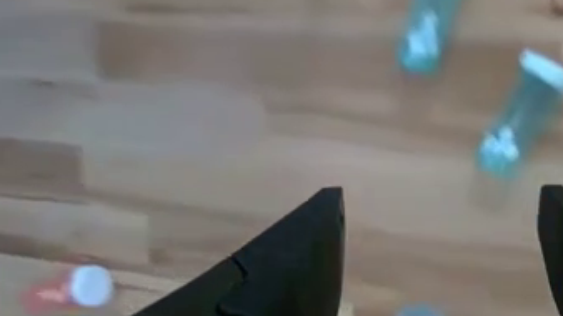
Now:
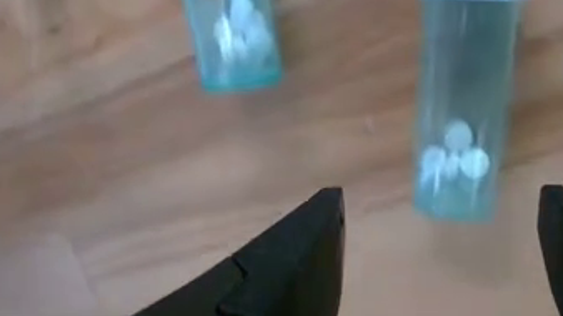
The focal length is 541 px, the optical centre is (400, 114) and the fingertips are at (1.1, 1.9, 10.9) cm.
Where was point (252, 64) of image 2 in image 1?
[426, 60]
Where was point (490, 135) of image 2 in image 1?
[523, 142]
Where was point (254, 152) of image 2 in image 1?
[398, 100]
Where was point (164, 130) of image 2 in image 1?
[353, 69]
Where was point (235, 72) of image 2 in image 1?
[414, 61]
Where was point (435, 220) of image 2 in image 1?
[477, 171]
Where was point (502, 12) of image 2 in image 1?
[555, 90]
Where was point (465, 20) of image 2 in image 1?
[536, 85]
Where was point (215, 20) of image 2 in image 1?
[417, 32]
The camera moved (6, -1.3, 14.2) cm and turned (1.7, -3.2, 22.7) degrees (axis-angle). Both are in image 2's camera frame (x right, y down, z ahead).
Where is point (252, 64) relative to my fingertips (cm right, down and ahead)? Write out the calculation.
In image 1: (426, 60)
Lens distortion: small
With the camera's turn undone = (426, 60) rotated by (-1.7, 3.2, -22.7) degrees = (436, 64)
Shift in x = 436 - 252 = 184 px
Pixels from centre = 436 - 400 = 36 px
Depth = (focal length * move right - pixels from centre * move ahead) / shift = (541 * 6 - 36 * 14.2) / 184 = (3246 - 511.2) / 184 = 2734.8 / 184 = 14.9 cm
Right of the camera = (x - centre x) * depth / focal length = (252 - 400) * 14.9 / 541 = -4.1 cm
Down from the camera = (y - centre y) * depth / focal length = (64 - 114) * 14.9 / 541 = -1.4 cm
Offset = (right, down, depth) - fingertips = (-4.1, -1.4, 14.9) - (1.1, 1.9, 10.9) = (-5.2, -3.3, 4.0) cm
If I closed now, would that point be between the fingertips? no
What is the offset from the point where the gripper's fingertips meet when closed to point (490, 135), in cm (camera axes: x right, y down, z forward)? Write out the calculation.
In image 1: (523, 142)
Lens distortion: small
With the camera's turn undone = (523, 142) rotated by (-1.7, 3.2, -22.7) degrees = (559, 102)
Shift in x = 559 - 490 = 69 px
Pixels from centre = 559 - 400 = 159 px
Depth = (focal length * move right - pixels from centre * move ahead) / shift = (541 * 6 - 159 * 14.2) / 69 = (3246 - 2257.8) / 69 = 988.2 / 69 = 14.3 cm
Right of the camera = (x - centre x) * depth / focal length = (490 - 400) * 14.3 / 541 = 2.4 cm
Down from the camera = (y - centre y) * depth / focal length = (135 - 114) * 14.3 / 541 = 0.6 cm
Offset = (right, down, depth) - fingertips = (2.4, 0.6, 14.3) - (1.1, 1.9, 10.9) = (1.3, -1.3, 3.4) cm
If I closed now, would that point be between the fingertips? no
